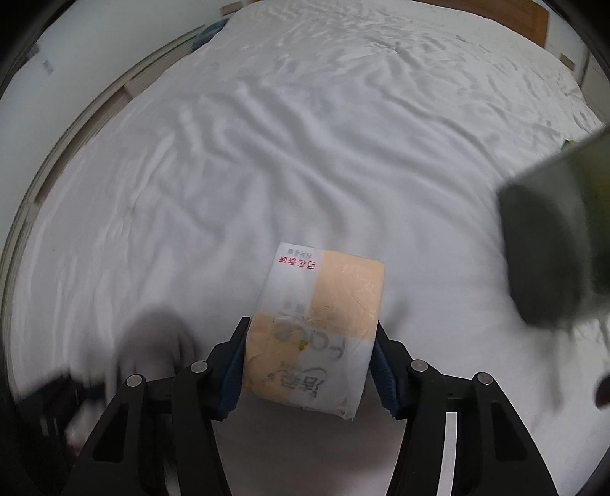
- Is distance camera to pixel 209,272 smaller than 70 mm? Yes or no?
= No.
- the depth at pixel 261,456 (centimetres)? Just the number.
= 9.5
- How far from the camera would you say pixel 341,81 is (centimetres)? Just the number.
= 21.4
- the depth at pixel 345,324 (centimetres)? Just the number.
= 8.5
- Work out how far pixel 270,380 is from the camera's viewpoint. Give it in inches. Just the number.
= 3.1
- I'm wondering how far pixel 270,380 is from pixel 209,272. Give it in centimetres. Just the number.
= 8.7
